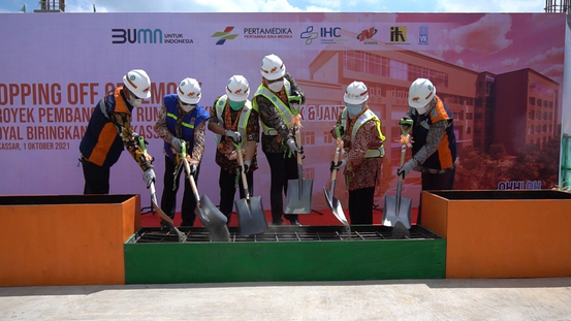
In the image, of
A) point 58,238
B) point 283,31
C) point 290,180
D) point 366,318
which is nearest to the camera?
point 366,318

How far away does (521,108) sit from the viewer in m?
6.05

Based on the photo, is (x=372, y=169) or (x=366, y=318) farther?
(x=372, y=169)

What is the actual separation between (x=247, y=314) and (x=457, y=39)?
15.5 ft

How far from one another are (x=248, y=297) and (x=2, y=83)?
450cm

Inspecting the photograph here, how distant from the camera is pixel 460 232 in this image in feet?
11.4

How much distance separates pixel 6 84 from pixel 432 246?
528 centimetres

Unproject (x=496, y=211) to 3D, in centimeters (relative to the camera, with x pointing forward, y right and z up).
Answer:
(349, 160, -39)

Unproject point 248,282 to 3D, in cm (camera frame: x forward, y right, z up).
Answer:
(339, -28, -92)

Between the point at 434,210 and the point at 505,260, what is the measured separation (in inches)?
25.1

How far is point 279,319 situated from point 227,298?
18.6 inches

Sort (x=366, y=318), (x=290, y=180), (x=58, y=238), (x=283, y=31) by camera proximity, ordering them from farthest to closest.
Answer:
1. (x=283, y=31)
2. (x=290, y=180)
3. (x=58, y=238)
4. (x=366, y=318)

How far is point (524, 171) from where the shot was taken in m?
6.12

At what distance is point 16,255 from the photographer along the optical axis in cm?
325

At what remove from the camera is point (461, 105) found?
19.8ft

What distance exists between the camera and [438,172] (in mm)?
4489

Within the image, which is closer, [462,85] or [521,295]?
[521,295]

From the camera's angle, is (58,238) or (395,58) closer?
(58,238)

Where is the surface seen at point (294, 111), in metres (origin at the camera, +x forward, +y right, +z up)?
(4.45, 0.09, 0.48)

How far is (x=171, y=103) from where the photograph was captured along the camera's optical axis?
4.39m

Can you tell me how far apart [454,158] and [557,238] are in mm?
1226

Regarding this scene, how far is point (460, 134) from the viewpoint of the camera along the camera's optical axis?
6.02 m

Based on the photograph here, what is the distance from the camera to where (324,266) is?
11.2 ft
